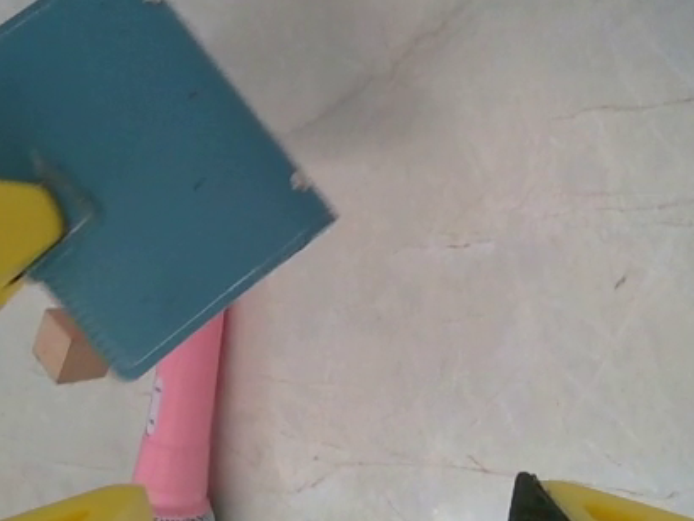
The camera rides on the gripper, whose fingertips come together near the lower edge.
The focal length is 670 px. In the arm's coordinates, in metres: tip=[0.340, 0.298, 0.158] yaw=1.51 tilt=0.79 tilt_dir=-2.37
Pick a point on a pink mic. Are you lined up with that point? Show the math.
Pink mic: pixel (175, 449)
Going straight down, the gripper lands at: (610, 388)
Gap right in the picture ≈ -0.175 m
Gap up in the picture ≈ -0.037 m
Picture right, in the arm's axes = (cos(yaw), sin(yaw)) = (cos(1.51), sin(1.51)) = (0.061, 0.998)
Picture up, in the arm's axes = (-sin(yaw), cos(yaw)) = (-0.998, 0.061)
Move = gap right × picture right + gap up × picture up = -0.175 × (0.061, 0.998) + (-0.037) × (-0.998, 0.061) = (0.026, -0.177) m
New position = tip + move = (0.340, 0.298) + (0.026, -0.177) = (0.366, 0.121) m
Distance to move = √(0.026² + (-0.177)²) = 0.179 m
Lined up (within 0.02 m)? 0.179 ≥ 0.02, so no
